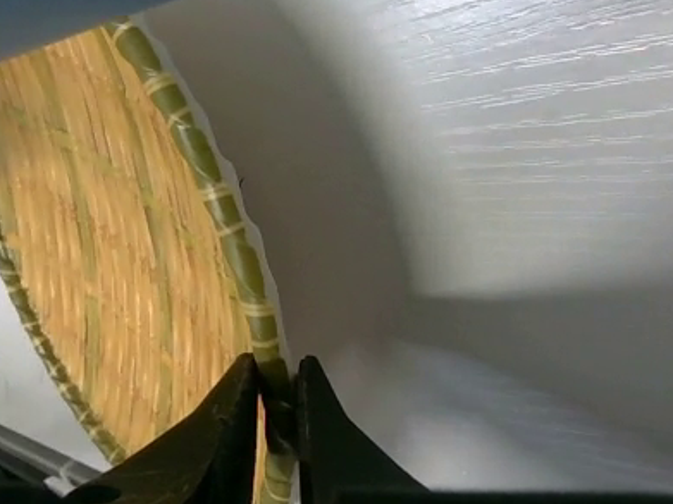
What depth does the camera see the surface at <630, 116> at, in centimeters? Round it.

10 cm.

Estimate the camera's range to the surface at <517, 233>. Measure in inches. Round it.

That's 5 in.

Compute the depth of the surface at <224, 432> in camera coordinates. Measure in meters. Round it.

0.10 m from the camera.

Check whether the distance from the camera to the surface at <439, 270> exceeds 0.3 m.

no

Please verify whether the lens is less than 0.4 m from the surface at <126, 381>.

yes

